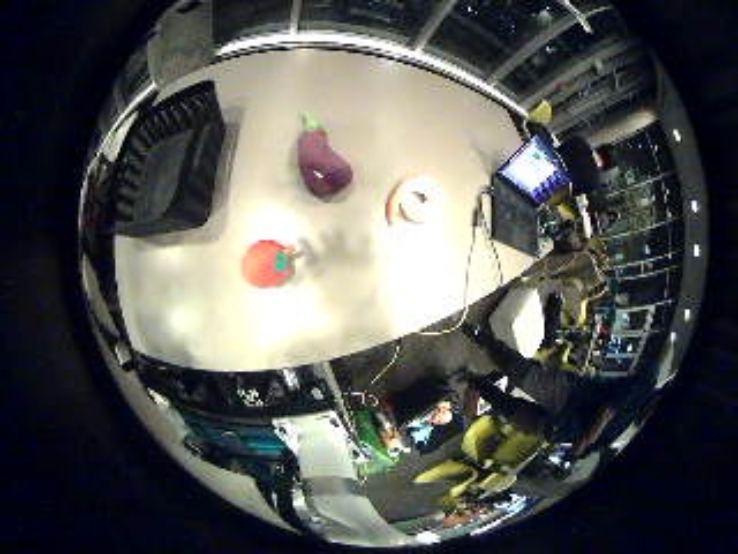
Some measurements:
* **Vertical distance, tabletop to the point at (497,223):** 1.6 centimetres
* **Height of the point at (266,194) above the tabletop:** 0.0 centimetres
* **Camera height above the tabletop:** 35.4 centimetres
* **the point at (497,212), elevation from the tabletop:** 1.6 centimetres
